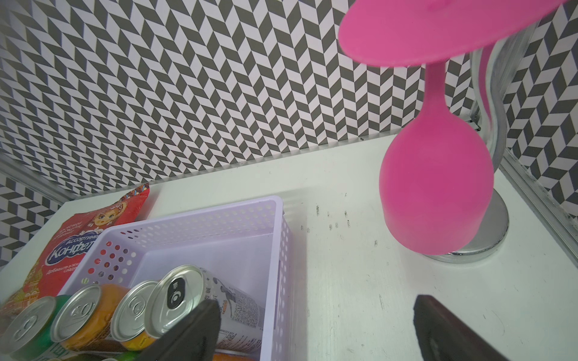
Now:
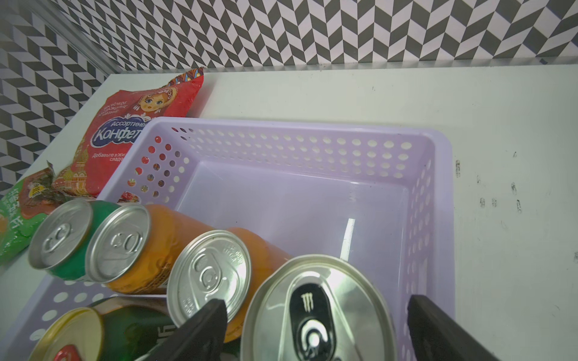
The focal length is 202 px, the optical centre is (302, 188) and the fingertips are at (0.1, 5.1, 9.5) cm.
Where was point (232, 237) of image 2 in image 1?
[154, 283]
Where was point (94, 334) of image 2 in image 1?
out of view
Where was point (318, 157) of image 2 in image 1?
[227, 226]
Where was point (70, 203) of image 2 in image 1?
[38, 301]
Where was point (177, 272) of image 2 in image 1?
[118, 313]
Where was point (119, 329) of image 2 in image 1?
out of view
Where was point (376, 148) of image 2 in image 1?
[254, 212]
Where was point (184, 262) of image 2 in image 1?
[123, 306]
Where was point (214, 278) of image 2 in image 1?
[141, 307]
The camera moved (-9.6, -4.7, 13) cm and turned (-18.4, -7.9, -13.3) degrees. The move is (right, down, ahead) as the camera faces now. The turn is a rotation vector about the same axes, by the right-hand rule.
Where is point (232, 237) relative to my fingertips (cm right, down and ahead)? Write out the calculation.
In image 1: (154, 283)
Lens distortion: small, but non-square pixels can throw off triangulation
Depth ≈ 12.8 cm
Right of the camera ≈ -4.5 cm
Down from the camera ≈ 2.9 cm
From the fingertips = (right, down, depth) - fingertips = (-4.5, 2.9, 12.8) - (0.1, 5.1, 9.5) = (-4.6, -2.2, 3.3) cm
Between the fingers? no
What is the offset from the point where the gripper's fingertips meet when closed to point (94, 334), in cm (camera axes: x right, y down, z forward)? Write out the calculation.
In image 1: out of view, so can't triangulate
Depth ≈ 12.5 cm
Right of the camera ≈ -13.0 cm
Down from the camera ≈ 8.4 cm
From the fingertips = (right, down, depth) - fingertips = (-13.0, 8.4, 12.5) - (0.1, 5.1, 9.5) = (-13.1, 3.3, 3.0) cm
Between the fingers? no
